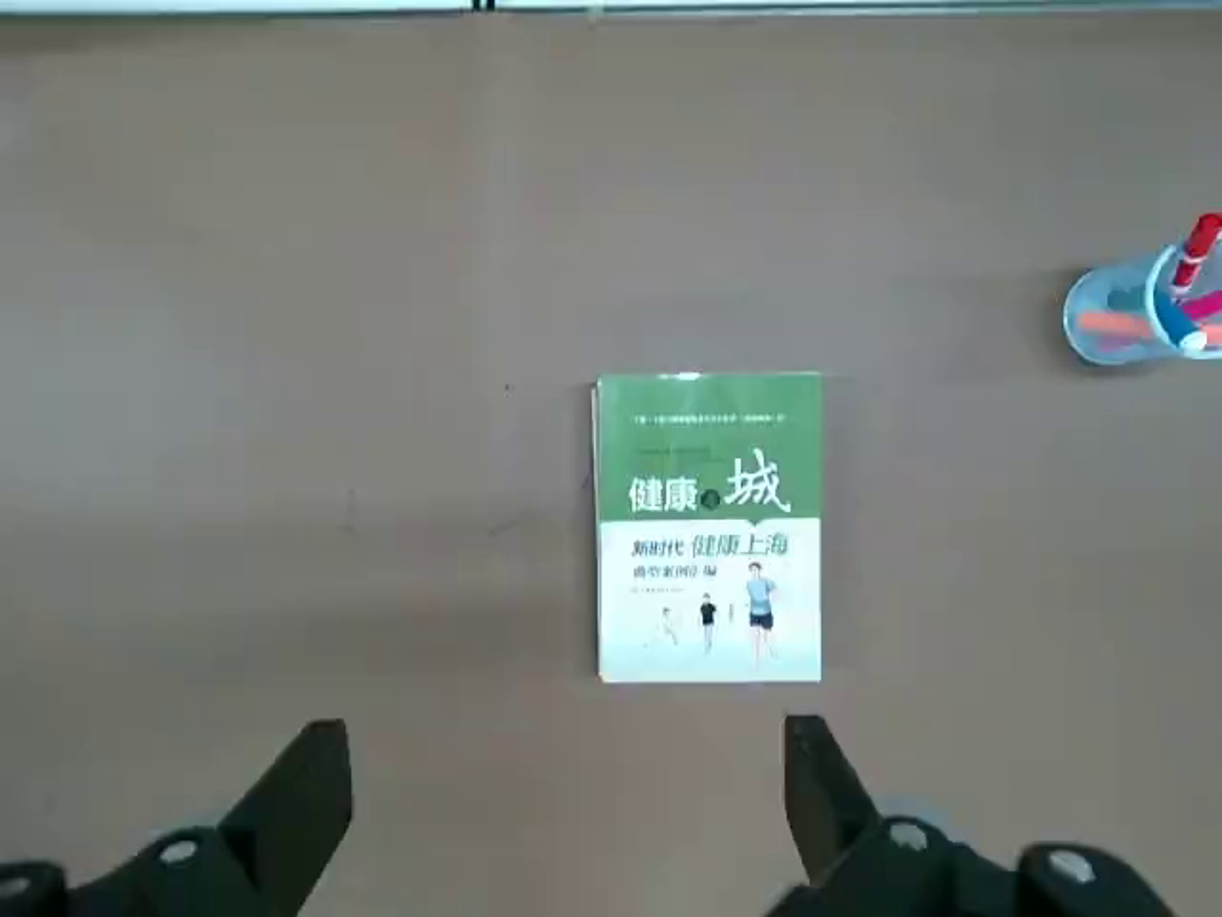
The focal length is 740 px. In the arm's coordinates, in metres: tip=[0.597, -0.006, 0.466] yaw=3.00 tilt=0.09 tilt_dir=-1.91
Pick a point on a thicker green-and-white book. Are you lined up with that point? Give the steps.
Thicker green-and-white book: at (707, 526)
Spot straight below the gripper: (594, 519)
Offset right in the image ≈ 0.088 m
Offset up in the image ≈ -0.006 m
Image right, in the arm's axes = (cos(yaw), sin(yaw)) = (cos(3.00), sin(3.00)) = (-0.990, 0.141)
Image up, in the arm's axes = (-sin(yaw), cos(yaw)) = (-0.141, -0.990)
Move = offset right × image right + offset up × image up = 0.088 × (-0.990, 0.141) + (-0.006) × (-0.141, -0.990) = (-0.086, 0.018) m
Target = tip + move = (0.597, -0.006) + (-0.086, 0.018) = (0.511, 0.012) m
Distance to move = √((-0.086)² + 0.018²) = 0.088 m
Lined up (within 0.02 m)? 0.088 ≥ 0.02, so no
